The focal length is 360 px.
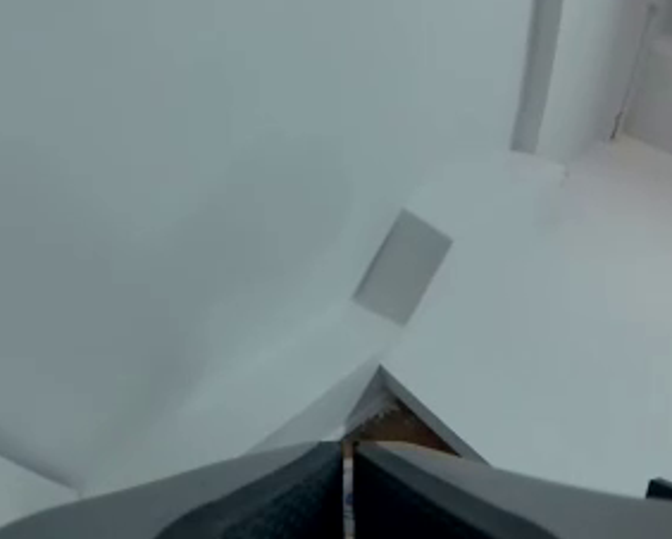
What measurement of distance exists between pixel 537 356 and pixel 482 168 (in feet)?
1.652

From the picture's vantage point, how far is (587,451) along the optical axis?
0.660 m

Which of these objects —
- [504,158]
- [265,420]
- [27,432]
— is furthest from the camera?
[504,158]

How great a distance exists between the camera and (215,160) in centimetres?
43.7

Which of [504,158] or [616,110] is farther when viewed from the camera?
[616,110]

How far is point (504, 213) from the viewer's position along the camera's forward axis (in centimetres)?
97.4

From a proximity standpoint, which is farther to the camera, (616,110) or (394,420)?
(616,110)

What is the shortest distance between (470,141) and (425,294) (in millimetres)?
388

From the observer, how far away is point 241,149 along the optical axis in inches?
17.86

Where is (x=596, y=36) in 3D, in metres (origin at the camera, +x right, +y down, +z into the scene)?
(0.838, -0.748, 0.875)

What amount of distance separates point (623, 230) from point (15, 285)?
63.54 inches

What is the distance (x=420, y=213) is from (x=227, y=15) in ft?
1.765

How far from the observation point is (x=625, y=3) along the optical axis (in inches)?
35.93

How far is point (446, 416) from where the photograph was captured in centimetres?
69.7

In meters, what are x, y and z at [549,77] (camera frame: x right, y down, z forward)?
(0.564, -0.508, 0.797)

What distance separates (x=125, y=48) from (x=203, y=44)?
0.087m

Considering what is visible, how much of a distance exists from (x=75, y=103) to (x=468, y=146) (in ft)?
2.540

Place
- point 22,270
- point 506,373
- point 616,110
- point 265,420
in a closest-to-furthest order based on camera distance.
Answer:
point 22,270 < point 265,420 < point 506,373 < point 616,110

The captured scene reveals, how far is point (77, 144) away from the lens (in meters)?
0.321

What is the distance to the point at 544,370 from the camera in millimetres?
776

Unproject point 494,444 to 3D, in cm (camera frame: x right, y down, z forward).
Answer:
(33.0, 36.9, 67.5)

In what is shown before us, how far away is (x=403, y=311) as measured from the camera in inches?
28.75

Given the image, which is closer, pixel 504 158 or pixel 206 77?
pixel 206 77
